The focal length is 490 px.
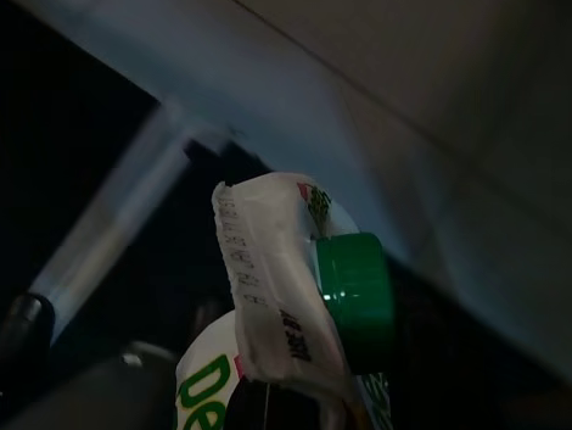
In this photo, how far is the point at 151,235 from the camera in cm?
71.2

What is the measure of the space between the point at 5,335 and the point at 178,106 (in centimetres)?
39.5

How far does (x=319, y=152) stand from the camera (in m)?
0.741

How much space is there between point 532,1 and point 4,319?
1.014 meters

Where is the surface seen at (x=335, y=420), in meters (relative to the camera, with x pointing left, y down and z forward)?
(-0.007, 0.029, 0.068)

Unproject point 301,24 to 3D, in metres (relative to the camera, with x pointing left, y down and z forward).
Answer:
(-0.026, -0.297, 0.758)

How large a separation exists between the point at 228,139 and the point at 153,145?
107mm

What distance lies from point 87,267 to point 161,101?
0.855 feet

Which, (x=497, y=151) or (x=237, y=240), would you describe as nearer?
(x=237, y=240)

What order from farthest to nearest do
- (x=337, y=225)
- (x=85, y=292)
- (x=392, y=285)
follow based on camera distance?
(x=85, y=292), (x=337, y=225), (x=392, y=285)

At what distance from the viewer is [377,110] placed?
75.9 centimetres

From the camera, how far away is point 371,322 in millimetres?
74

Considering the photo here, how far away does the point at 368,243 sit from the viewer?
8.4 cm

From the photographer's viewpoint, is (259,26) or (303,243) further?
(259,26)

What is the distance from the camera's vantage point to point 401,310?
0.074 m

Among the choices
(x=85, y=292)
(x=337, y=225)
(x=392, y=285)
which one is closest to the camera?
(x=392, y=285)

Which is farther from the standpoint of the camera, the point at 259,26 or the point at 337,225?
the point at 259,26

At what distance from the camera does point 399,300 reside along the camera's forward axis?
0.249 feet

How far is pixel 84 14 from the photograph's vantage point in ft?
2.383

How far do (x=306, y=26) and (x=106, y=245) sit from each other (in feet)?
1.465

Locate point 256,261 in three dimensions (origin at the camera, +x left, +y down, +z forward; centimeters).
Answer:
(0.4, 0.7, 7.8)

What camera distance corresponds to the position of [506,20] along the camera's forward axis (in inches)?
33.83

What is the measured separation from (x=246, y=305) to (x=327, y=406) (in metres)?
0.018
